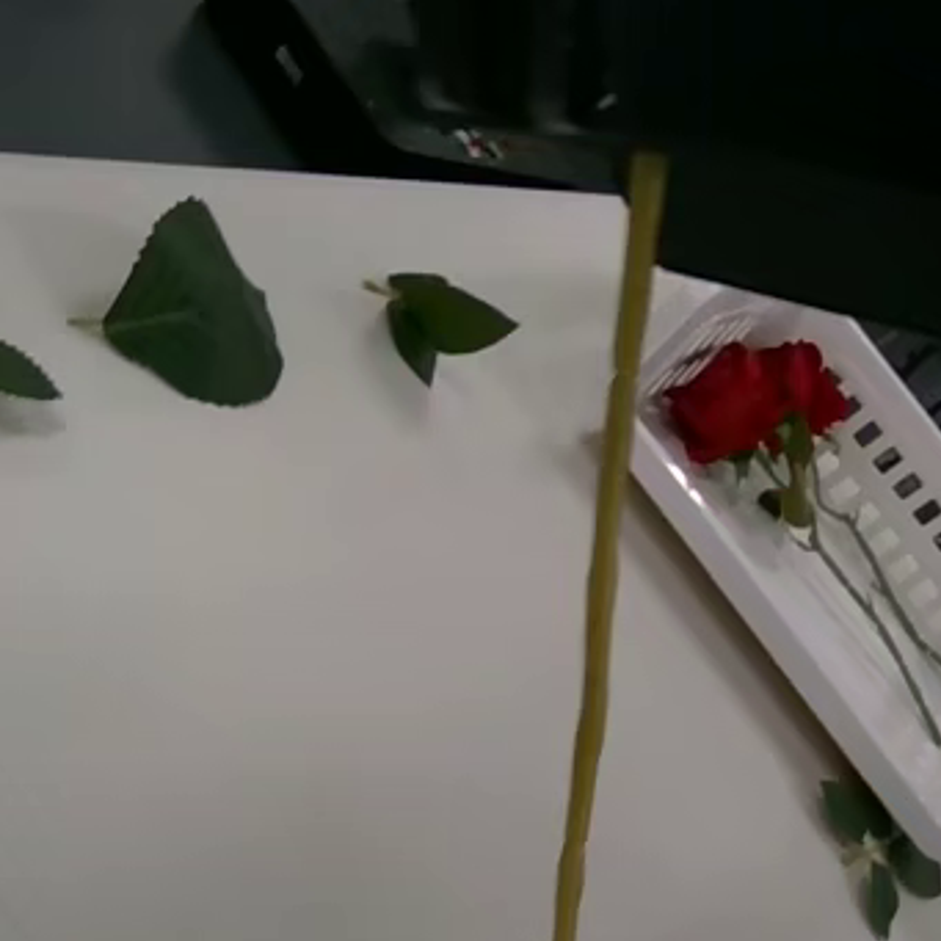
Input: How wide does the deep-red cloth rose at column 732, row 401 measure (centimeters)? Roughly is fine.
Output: About 7 cm, judging by the image.
